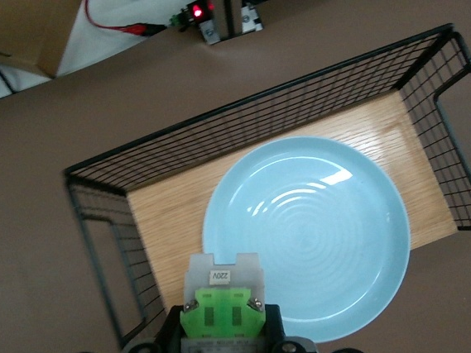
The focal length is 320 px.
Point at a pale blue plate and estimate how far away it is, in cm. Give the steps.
Location: (305, 202)
Opposite edges: (241, 159), (387, 304)
Apparent span = sqrt((387 - 241)^2 + (304 - 159)^2) = 206 px
Physical span: about 18.4 cm
Depth = focal length * physical span / apparent span = 320 * 18.4 / 206 = 28.6 cm
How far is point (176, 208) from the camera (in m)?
0.315
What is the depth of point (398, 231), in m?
0.290
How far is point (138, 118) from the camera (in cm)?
48.7
